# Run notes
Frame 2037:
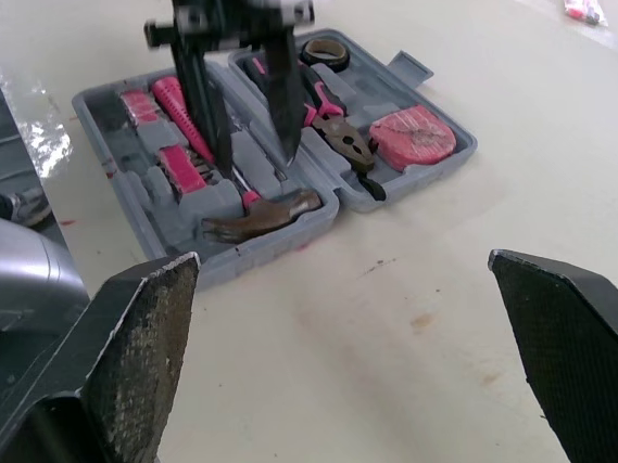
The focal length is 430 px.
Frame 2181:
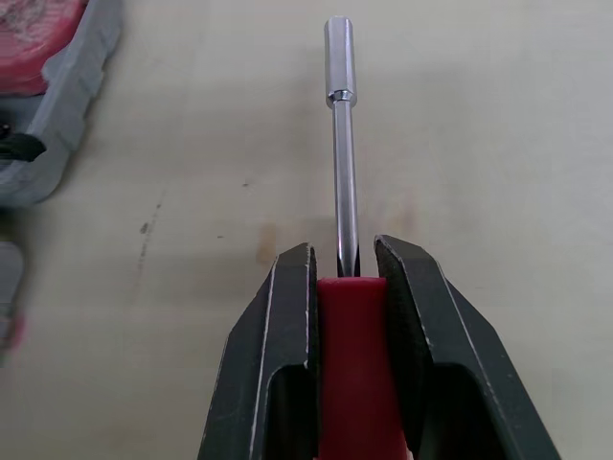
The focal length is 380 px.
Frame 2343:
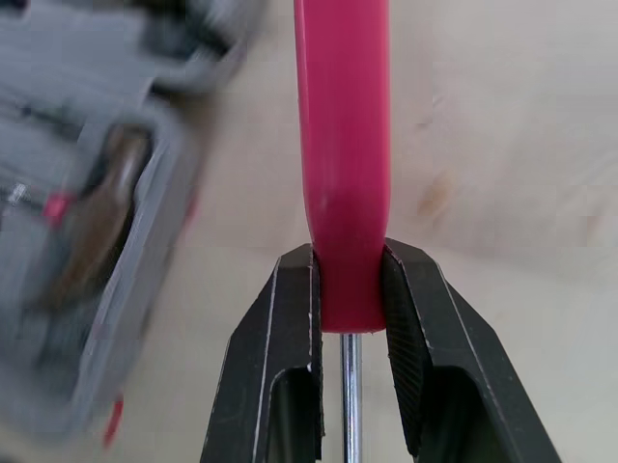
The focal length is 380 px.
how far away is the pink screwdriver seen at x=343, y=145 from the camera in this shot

Around 3.2 inches.

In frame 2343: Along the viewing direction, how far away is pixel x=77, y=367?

Around 5.0 inches.

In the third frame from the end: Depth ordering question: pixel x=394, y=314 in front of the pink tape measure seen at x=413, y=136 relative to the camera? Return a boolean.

True

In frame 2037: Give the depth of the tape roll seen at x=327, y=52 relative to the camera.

Around 15.5 inches.

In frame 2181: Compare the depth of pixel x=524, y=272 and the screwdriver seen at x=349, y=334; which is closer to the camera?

The screwdriver seen at x=349, y=334.

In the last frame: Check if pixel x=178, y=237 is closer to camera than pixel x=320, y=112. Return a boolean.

False

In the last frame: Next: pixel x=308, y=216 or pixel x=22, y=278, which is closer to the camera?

Pixel x=308, y=216.

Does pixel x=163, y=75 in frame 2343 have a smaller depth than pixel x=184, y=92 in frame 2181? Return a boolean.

True

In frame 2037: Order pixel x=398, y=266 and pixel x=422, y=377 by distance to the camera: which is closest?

Pixel x=422, y=377.

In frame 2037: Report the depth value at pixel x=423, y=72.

Around 14.4 inches.

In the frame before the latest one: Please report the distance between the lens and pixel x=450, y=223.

Around 4.5 inches.

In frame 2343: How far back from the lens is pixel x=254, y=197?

Around 5.0 inches.

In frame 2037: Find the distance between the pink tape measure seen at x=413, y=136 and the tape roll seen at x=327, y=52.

Around 5.3 inches.

